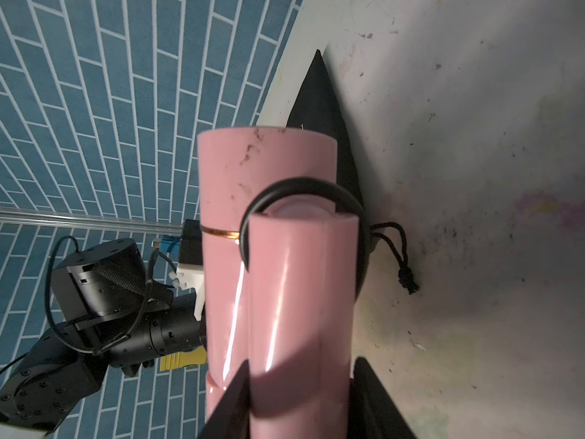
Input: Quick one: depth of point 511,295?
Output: roughly 0.121 metres
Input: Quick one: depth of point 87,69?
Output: roughly 0.476 metres
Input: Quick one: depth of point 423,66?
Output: roughly 0.185 metres
